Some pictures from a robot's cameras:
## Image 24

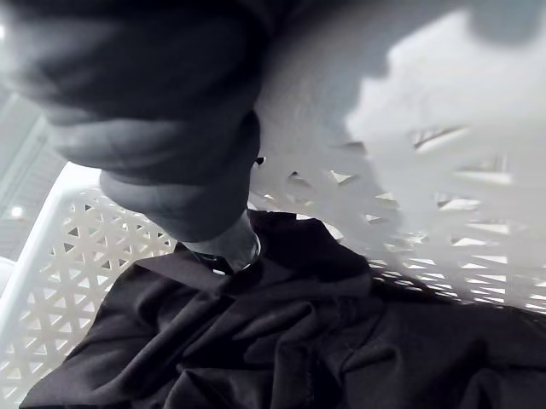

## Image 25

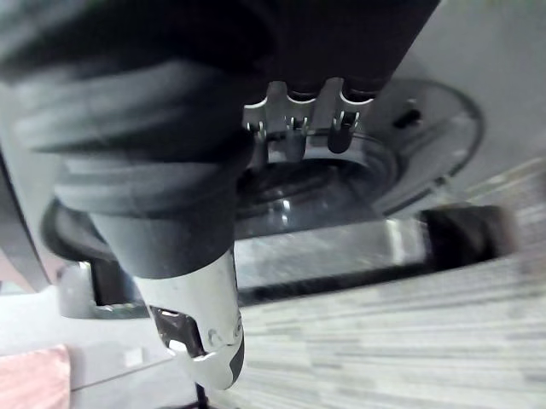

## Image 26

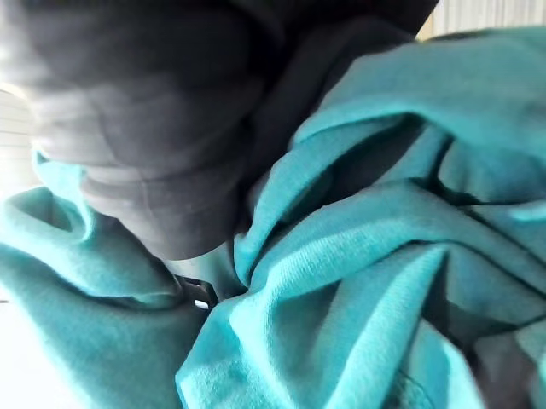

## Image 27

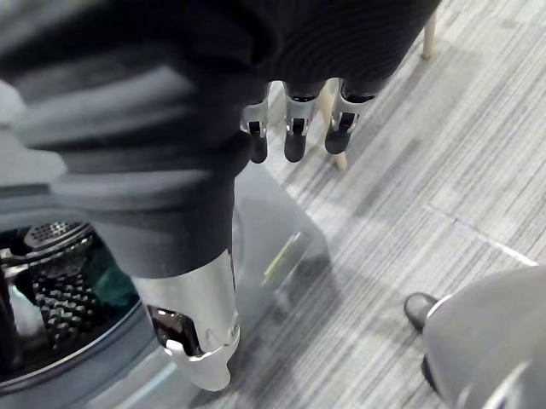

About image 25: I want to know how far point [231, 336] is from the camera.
That's 90 mm.
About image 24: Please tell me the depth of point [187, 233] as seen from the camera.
About 79 mm from the camera.
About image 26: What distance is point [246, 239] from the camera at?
About 69 mm from the camera.
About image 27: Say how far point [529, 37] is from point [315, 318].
I get 807 mm.
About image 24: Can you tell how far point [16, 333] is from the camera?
I'd say 156 mm.
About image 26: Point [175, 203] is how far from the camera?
68 mm, roughly.
